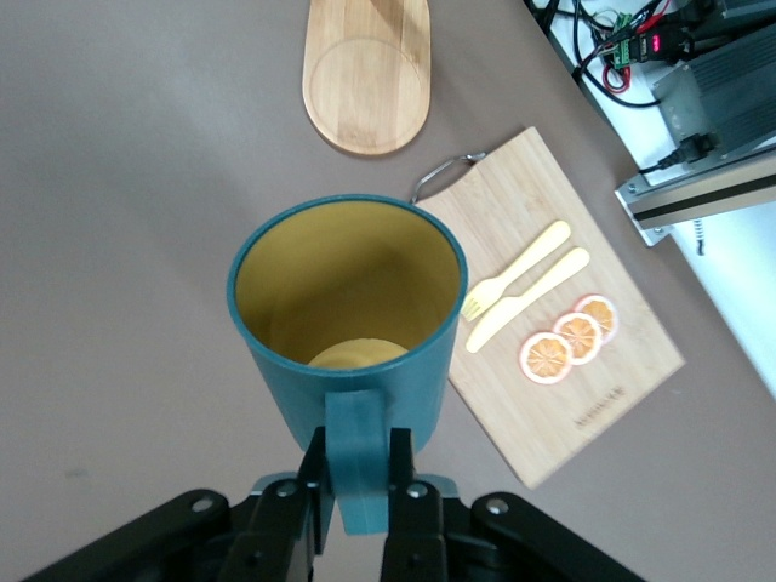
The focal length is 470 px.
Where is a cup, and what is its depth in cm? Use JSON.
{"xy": [346, 290], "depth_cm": 21.1}
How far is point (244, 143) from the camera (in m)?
0.489
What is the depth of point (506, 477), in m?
0.527
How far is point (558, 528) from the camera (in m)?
0.102
